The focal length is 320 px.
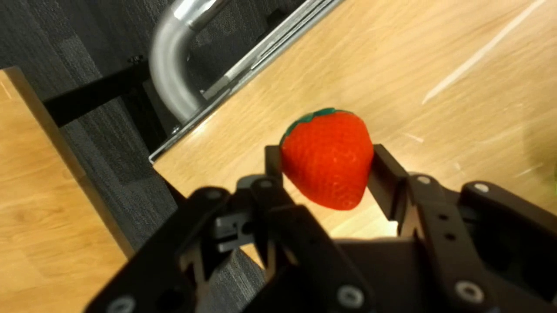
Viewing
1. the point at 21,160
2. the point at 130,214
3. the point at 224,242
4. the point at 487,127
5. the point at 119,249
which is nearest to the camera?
the point at 224,242

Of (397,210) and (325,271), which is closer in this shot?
(325,271)

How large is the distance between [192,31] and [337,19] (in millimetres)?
93

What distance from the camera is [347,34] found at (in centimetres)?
17.3

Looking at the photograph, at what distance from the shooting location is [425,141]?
0.197 metres

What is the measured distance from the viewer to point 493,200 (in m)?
0.111

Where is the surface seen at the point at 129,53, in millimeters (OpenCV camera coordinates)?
(-503, -352, 1071)

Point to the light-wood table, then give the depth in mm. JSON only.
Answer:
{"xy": [435, 52], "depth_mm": 174}

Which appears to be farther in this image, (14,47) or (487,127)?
(14,47)

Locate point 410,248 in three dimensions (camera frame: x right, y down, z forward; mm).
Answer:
(37, 26, 91)

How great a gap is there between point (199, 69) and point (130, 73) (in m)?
0.397

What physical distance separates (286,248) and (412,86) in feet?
0.456

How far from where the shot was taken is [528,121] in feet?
0.615

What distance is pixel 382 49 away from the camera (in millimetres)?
175

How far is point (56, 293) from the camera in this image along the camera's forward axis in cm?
50.6

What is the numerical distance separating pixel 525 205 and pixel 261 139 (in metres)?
0.137

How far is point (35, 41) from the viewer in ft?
3.515

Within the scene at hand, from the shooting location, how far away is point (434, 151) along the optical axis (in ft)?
0.654
